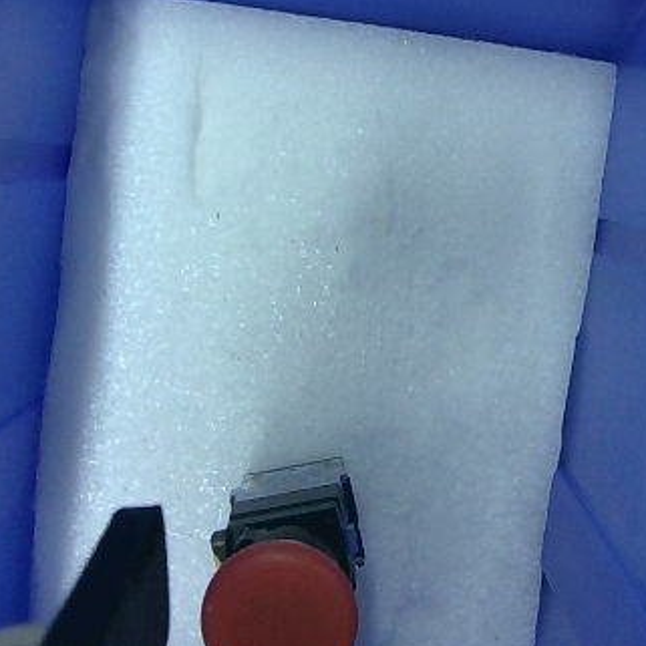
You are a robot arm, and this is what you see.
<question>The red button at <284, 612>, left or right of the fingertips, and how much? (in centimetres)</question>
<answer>left: 3.4 cm</answer>
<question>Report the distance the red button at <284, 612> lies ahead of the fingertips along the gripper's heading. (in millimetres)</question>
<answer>61 mm</answer>
